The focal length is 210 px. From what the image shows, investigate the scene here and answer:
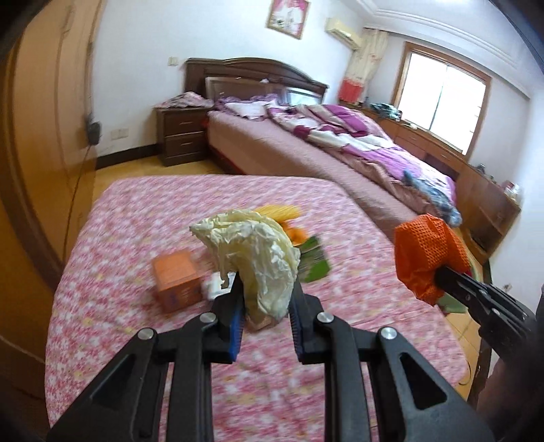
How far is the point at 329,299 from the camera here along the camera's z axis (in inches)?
9.84

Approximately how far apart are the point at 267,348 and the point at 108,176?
190.6 centimetres

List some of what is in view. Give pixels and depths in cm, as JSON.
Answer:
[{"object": "crumpled cream wrapper", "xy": [252, 248], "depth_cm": 9.4}, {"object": "pink floral table cover", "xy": [136, 238], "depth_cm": 26.7}, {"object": "green packet", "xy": [315, 262], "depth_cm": 26.3}, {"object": "orange box", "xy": [175, 279], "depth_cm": 18.4}]

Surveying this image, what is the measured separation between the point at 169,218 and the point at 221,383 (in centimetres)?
25.8

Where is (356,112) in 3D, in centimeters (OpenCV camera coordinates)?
(79.8, -103.0, 159.6)

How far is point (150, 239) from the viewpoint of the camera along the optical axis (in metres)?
0.271

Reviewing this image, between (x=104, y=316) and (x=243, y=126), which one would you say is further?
(x=243, y=126)

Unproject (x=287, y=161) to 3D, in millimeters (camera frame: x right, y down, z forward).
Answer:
(94, -336, 1069)

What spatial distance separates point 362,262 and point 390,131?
123.69 inches

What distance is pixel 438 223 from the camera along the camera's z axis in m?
0.128

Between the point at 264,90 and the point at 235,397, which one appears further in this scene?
the point at 264,90

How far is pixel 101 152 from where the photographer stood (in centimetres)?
138.1

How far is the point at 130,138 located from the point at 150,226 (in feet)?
6.070

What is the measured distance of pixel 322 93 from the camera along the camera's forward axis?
2.643m

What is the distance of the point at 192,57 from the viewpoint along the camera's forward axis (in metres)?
1.399

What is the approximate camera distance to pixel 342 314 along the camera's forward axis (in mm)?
234

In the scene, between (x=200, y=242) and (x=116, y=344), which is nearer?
(x=116, y=344)

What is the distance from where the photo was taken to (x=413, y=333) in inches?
8.35
